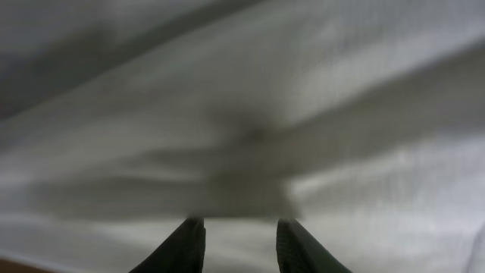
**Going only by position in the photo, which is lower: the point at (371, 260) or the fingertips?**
the point at (371, 260)

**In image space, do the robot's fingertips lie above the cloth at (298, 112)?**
no

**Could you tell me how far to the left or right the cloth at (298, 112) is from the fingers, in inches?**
0.7 to the right

